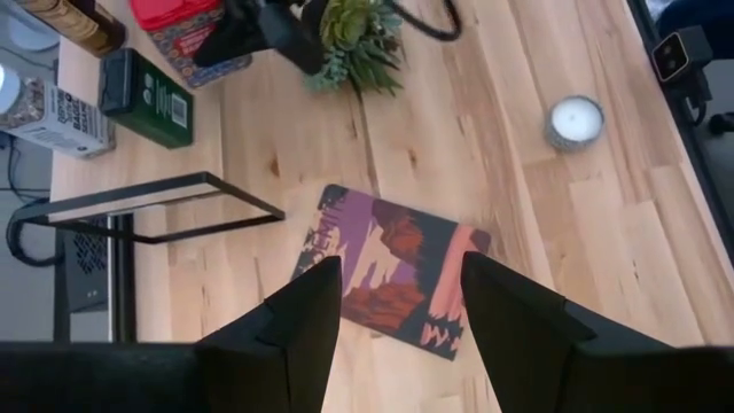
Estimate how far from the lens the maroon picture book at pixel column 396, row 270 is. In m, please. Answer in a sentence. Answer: The camera is separated from the maroon picture book at pixel column 396, row 270 by 0.450 m.
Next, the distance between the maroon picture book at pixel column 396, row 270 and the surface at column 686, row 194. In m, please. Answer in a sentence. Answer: The surface at column 686, row 194 lies at a distance from the maroon picture book at pixel column 396, row 270 of about 0.346 m.
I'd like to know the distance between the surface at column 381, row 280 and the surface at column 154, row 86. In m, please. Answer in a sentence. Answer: Measured point to point, the surface at column 381, row 280 and the surface at column 154, row 86 are 0.308 m apart.
